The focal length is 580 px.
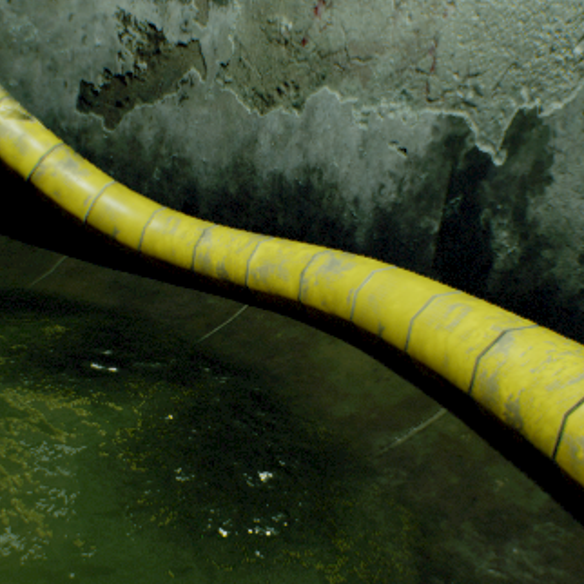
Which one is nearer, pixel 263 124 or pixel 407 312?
pixel 407 312

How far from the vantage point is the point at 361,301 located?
9.82ft

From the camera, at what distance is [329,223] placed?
375cm

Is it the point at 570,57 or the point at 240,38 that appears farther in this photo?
the point at 240,38

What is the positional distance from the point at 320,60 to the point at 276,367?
76.0 inches

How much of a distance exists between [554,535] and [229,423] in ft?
4.62

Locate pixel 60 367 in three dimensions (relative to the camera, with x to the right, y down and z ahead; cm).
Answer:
(-128, 42, 309)

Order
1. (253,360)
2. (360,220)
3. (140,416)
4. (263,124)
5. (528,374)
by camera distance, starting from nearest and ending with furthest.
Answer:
(528,374)
(140,416)
(253,360)
(360,220)
(263,124)

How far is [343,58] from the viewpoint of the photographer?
3563 mm

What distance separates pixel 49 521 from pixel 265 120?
2871 mm

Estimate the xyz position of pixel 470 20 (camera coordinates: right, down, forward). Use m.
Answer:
(0.85, -1.30, 2.92)

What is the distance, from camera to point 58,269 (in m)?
4.33

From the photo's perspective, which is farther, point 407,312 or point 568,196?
point 407,312

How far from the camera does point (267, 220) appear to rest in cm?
408

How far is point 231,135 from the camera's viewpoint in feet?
13.6

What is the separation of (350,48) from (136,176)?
1.94 m

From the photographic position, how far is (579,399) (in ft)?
6.00

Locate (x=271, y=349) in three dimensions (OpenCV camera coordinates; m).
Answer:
(-0.13, 0.34, 3.37)

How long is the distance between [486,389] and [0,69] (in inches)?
172

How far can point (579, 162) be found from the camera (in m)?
2.42

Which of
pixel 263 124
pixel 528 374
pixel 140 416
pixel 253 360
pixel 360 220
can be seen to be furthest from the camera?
pixel 263 124

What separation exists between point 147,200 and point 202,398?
6.03ft

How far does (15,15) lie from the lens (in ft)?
14.5
